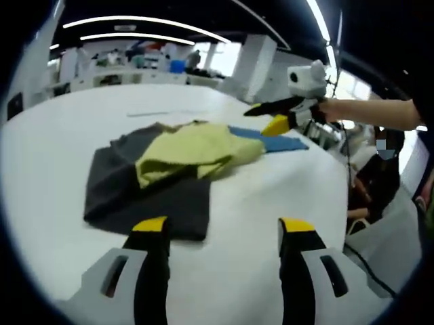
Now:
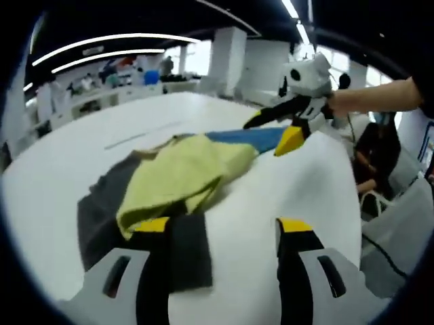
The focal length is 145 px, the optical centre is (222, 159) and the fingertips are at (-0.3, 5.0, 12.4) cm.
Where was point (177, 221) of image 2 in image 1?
[187, 182]
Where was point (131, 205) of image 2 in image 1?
[152, 158]
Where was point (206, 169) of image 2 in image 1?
[221, 147]
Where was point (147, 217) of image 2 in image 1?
[163, 171]
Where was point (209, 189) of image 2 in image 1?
[220, 163]
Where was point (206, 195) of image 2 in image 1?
[217, 167]
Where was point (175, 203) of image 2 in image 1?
[189, 166]
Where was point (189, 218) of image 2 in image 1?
[198, 181]
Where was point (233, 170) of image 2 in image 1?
[243, 156]
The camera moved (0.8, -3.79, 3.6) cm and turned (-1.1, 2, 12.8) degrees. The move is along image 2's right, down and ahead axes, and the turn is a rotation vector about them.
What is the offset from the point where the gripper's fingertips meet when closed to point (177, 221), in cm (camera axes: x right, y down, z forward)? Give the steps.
Match in image 1: (187, 182)
Lens distortion: too large to triangulate
Depth ≈ 16.0 cm
Right of the camera ≈ -5.6 cm
Down from the camera ≈ 7.7 cm
From the fingertips = (right, down, depth) - fingertips = (-5.6, 7.7, 16.0) - (-0.3, 5.0, 12.4) = (-5.3, 2.7, 3.6) cm
Between the fingers? no
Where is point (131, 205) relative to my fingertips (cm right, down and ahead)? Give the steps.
Match in image 1: (152, 158)
Lens distortion: too large to triangulate
Depth ≈ 14.3 cm
Right of the camera ≈ -11.0 cm
Down from the camera ≈ 5.6 cm
From the fingertips = (right, down, depth) - fingertips = (-11.0, 5.6, 14.3) - (-0.3, 5.0, 12.4) = (-10.7, 0.6, 1.9) cm
Between the fingers? no
